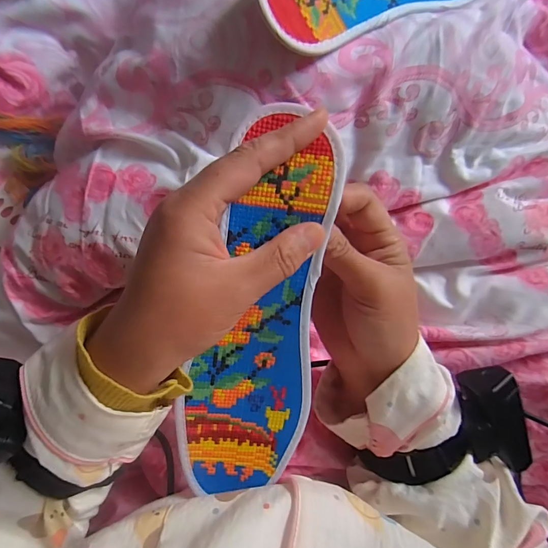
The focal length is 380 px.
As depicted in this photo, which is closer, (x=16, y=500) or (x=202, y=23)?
(x=16, y=500)

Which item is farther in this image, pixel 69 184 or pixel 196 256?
pixel 69 184

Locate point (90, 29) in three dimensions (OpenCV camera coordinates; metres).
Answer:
(-0.191, -0.252, 0.385)

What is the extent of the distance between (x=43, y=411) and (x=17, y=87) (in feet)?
1.112

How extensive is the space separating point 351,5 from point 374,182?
12.1 cm

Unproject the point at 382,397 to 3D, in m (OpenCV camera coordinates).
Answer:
(0.068, 0.080, 0.247)

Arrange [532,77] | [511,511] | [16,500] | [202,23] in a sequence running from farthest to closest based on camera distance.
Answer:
1. [532,77]
2. [511,511]
3. [202,23]
4. [16,500]

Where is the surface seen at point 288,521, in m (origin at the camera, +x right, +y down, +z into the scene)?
(0.007, 0.140, 0.209)

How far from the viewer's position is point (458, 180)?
0.332 metres

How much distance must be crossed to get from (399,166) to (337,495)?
0.809 ft

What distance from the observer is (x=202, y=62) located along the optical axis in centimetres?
24.8

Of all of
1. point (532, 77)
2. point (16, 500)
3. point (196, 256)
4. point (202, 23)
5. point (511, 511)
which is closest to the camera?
point (196, 256)

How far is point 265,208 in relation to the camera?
0.658ft

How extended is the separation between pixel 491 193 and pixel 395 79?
129mm

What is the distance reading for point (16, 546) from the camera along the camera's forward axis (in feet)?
0.667

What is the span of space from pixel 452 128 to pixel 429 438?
23.4 cm

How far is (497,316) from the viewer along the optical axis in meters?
0.336

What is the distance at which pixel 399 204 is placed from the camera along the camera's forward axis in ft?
1.080

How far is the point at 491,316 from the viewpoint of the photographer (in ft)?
1.106

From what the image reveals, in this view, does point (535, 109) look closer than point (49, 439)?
No

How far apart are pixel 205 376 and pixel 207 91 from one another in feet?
0.607

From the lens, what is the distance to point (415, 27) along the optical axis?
0.923 ft

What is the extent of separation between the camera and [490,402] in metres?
0.263
